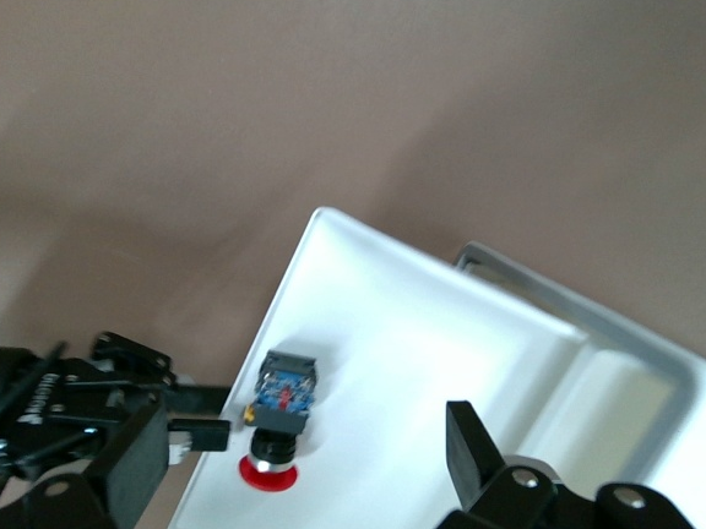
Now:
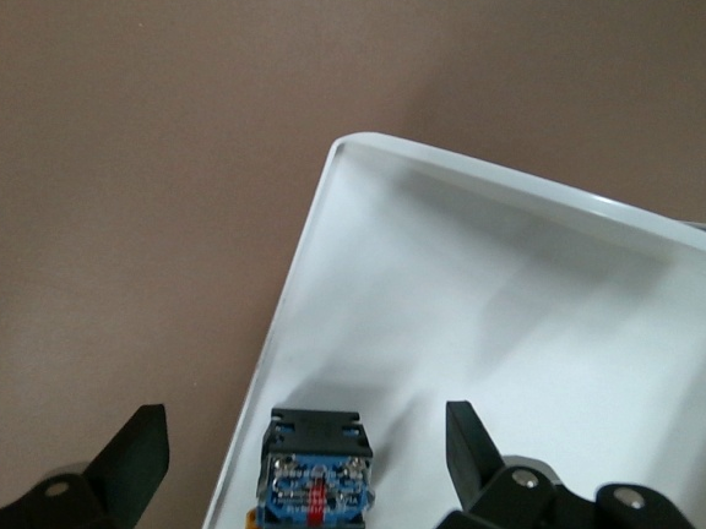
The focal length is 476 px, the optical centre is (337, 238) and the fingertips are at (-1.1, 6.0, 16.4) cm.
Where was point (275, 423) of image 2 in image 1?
[268, 356]
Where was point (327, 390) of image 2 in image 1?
[299, 343]
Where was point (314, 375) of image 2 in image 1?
[292, 335]
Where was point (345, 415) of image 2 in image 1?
[308, 359]
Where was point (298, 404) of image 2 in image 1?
[283, 349]
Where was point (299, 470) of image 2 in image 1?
[278, 379]
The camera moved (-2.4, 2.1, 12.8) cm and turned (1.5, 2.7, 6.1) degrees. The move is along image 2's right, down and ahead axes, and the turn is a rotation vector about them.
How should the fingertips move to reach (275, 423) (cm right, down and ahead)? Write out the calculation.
In image 1: (268, 356)
Lens distortion: small
Without the rotation = (268, 356) rotated by (-1.5, -2.7, -6.1) degrees = (258, 378)
Shift in y = 378 - 423 = -45 px
Pixels from centre = 378 - 238 = 140 px
Depth = (focal length · move down - pixels from centre · move ahead) / shift = (476 · 2.1 - 140 · 12.8) / (-45) = (999.6 - 1792) / (-45) = -792.4 / (-45) = 17.6 cm
Right of the camera = (x - centre x) · depth / focal length = (275 - 337) · 17.6 / 476 = -2.3 cm
Down from the camera = (y - centre y) · depth / focal length = (423 - 238) · 17.6 / 476 = 6.8 cm
Offset = (right, down, depth) - fingertips = (-2.3, 6.8, 17.6) - (-1.1, 6.0, 16.4) = (-1.2, 0.8, 1.2) cm
Between the fingers? maybe
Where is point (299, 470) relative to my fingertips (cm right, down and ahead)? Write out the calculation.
In image 1: (278, 379)
Lens distortion: small
Without the rotation = (278, 379) rotated by (-1.5, -2.7, -6.1) degrees = (271, 400)
Shift in y = 400 - 470 = -70 px
Pixels from centre = 400 - 238 = 162 px
Depth = (focal length · move down - pixels from centre · move ahead) / shift = (476 · 2.1 - 162 · 12.8) / (-70) = (999.6 - 2073.6) / (-70) = -1074 / (-70) = 15.3 cm
Right of the camera = (x - centre x) · depth / focal length = (299 - 337) · 15.3 / 476 = -1.2 cm
Down from the camera = (y - centre y) · depth / focal length = (470 - 238) · 15.3 / 476 = 7.5 cm
Offset = (right, down, depth) - fingertips = (-1.2, 7.5, 15.3) - (-1.1, 6.0, 16.4) = (-0.1, 1.5, -1.1) cm
Between the fingers? maybe
